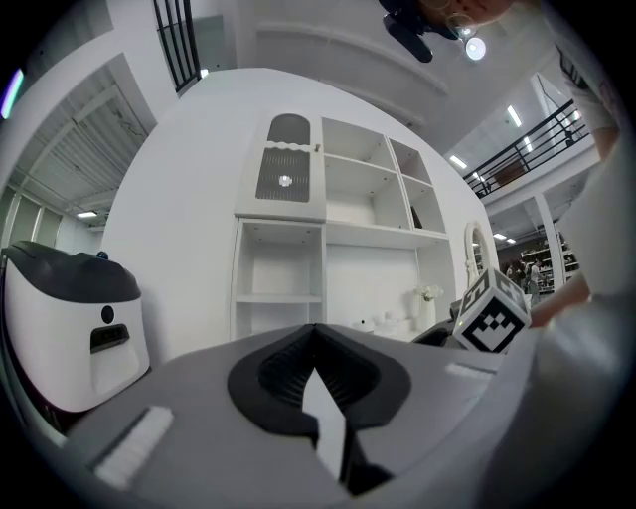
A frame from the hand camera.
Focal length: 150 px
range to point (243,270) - 0.477 m.
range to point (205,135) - 0.763 m.
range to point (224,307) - 0.586 m.
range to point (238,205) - 0.434 m.
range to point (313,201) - 0.487 m.
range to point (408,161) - 0.860 m.
